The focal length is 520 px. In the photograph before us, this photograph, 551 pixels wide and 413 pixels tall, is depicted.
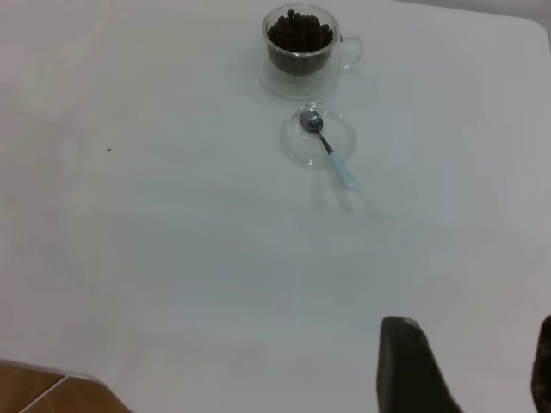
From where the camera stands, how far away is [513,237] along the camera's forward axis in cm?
52.8

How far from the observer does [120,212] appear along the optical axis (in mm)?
528

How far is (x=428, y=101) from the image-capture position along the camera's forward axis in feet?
2.026

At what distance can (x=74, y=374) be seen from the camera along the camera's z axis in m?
0.447

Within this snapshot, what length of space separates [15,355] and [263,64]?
16.36 inches

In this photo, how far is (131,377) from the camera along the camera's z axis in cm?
44.6

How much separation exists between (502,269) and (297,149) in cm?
24.1

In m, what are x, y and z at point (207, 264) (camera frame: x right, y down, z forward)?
(-0.061, 0.051, 0.502)

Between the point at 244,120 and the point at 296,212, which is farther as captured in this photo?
the point at 244,120

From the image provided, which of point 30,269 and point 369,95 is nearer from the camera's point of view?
point 30,269

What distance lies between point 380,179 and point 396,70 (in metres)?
0.166

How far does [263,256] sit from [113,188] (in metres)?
0.173

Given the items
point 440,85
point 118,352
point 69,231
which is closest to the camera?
point 118,352

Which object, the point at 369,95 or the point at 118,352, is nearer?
the point at 118,352

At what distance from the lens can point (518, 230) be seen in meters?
0.532

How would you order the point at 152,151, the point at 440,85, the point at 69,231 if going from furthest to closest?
the point at 440,85 → the point at 152,151 → the point at 69,231

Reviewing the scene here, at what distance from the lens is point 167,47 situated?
0.652 metres

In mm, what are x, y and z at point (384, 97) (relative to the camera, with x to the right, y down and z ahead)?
(133, -135, 619)

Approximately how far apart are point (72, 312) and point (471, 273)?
1.222ft

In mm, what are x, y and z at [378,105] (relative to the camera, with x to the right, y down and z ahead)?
(125, -124, 613)

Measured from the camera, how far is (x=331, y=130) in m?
0.592

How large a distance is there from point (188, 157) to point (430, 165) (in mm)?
263

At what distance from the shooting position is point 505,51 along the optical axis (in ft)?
2.188
